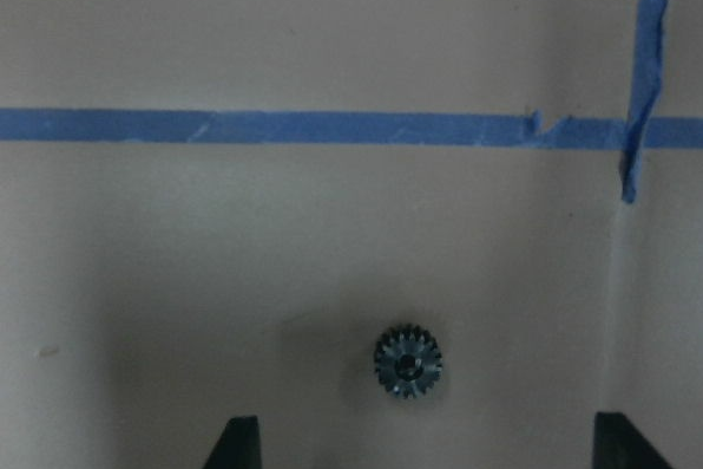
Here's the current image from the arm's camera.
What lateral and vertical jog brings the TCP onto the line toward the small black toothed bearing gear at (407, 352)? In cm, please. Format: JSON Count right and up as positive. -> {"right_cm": -0.4, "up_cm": 1.6}
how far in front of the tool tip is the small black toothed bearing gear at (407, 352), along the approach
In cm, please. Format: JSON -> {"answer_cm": 1.9}
